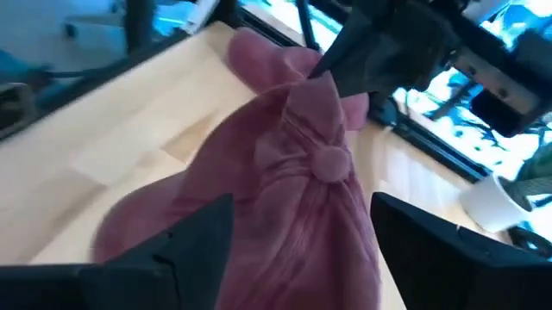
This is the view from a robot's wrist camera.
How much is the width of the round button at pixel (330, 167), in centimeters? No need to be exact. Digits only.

2

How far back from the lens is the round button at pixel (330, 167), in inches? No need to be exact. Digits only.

5

